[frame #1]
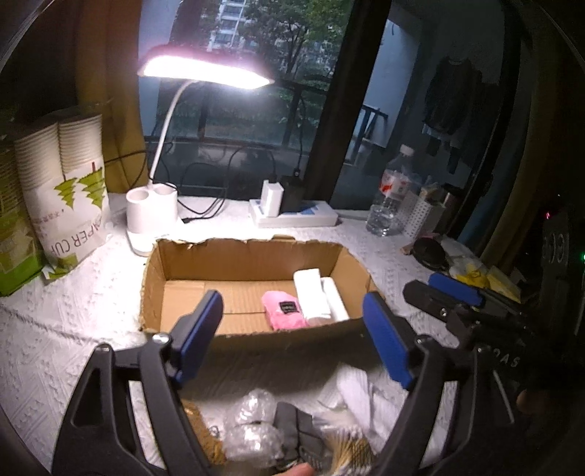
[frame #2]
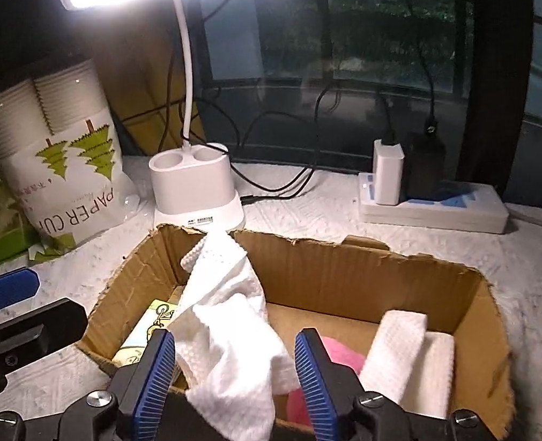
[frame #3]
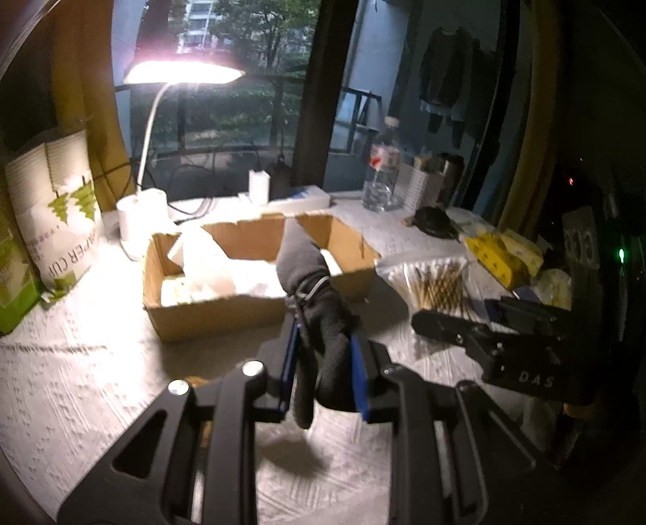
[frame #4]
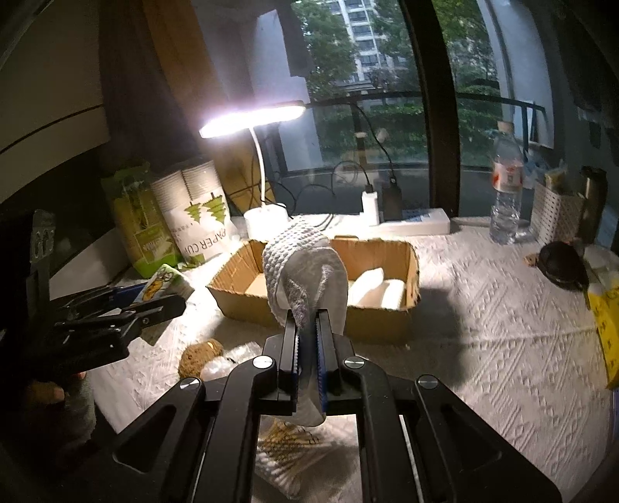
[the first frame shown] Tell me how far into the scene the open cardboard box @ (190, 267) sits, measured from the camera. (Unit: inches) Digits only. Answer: 10.4
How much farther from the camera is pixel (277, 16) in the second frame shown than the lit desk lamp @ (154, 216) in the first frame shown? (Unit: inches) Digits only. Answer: 3.9
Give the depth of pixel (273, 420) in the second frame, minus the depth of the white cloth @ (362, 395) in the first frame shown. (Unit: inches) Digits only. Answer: -1.4
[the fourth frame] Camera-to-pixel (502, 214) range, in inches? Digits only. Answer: 12.4
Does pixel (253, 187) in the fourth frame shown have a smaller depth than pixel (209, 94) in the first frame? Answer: no
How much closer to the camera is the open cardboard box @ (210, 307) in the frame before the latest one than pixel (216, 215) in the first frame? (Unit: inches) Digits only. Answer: 8.7
